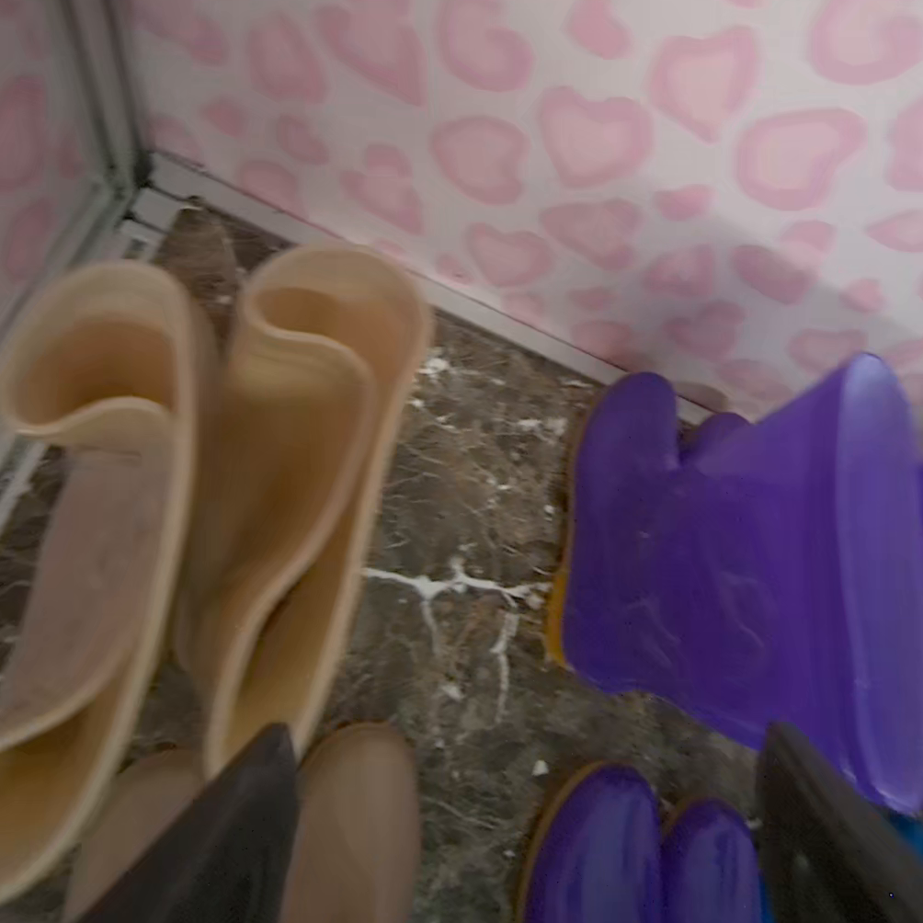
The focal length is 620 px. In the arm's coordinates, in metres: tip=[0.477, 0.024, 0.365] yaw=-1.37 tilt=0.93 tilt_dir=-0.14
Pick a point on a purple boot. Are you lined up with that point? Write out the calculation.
Purple boot: pixel (743, 591)
Spot straight below the gripper: (298, 690)
Gap right in the image ≈ 0.172 m
Gap up in the image ≈ 0.043 m
Image right, in the arm's axes = (cos(yaw), sin(yaw)) = (cos(-1.37), sin(-1.37)) = (0.199, -0.980)
Image up, in the arm's axes = (-sin(yaw), cos(yaw)) = (0.980, 0.199)
Move = gap right × image right + gap up × image up = 0.172 × (0.199, -0.980) + 0.043 × (0.980, 0.199) = (0.076, -0.160) m
Target = tip + move = (0.477, 0.024) + (0.076, -0.160) = (0.553, -0.136) m
Length of the move = √(0.076² + (-0.160)²) = 0.177 m
Lined up (within 0.02 m)? 0.177 ≥ 0.02, so no
